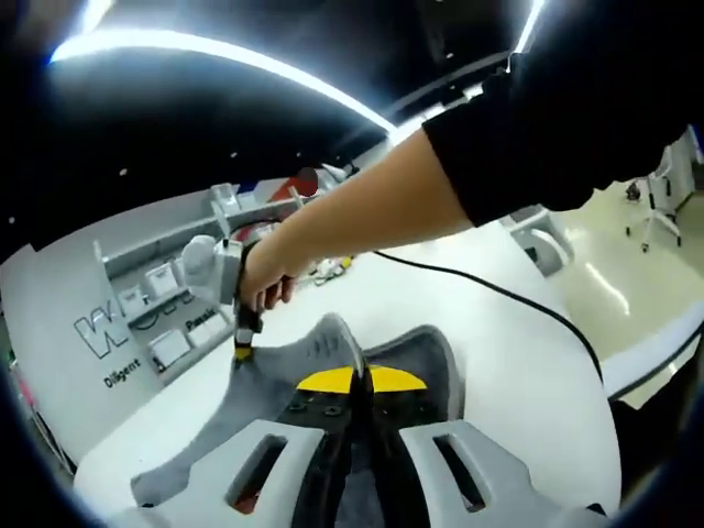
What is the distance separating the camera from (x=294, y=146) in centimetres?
362.6

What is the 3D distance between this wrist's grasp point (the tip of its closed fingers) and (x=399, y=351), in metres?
0.127

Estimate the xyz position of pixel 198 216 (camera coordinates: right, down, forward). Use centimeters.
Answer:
(-221.4, -65.4, 269.9)

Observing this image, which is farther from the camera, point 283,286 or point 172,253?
point 172,253

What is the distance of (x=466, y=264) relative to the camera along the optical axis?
0.378 m

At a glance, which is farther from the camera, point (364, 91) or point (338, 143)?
point (338, 143)

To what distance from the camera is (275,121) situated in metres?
2.666

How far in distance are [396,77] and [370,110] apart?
2.765 ft

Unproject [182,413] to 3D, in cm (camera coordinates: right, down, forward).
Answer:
(-39.7, 34.4, 33.4)

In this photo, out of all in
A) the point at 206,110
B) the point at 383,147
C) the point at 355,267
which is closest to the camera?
the point at 355,267

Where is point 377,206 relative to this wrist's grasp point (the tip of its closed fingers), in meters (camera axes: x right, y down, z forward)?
(0.021, -0.098, 0.069)

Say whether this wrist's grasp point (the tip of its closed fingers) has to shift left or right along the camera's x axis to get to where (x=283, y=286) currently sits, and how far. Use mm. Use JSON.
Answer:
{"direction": "left", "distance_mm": 99}

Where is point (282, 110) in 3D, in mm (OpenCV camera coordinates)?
(-983, -2029, 2522)

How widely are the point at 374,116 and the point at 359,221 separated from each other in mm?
4414

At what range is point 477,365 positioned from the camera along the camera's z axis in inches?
6.56

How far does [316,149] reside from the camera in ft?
13.869

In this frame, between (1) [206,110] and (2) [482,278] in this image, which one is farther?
(1) [206,110]

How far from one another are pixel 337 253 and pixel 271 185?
4538mm

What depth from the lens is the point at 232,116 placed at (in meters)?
2.021

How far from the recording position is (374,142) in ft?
18.059

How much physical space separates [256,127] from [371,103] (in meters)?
2.333

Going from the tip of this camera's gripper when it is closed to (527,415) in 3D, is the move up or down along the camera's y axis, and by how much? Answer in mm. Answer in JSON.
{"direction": "down", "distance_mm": 47}

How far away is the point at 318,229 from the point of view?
228mm

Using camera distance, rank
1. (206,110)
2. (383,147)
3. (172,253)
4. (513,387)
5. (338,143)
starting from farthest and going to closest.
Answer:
(383,147)
(338,143)
(172,253)
(206,110)
(513,387)

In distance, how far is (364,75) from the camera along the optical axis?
8.928 feet

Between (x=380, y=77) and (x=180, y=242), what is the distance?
3783 millimetres

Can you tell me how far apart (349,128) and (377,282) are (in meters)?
4.480
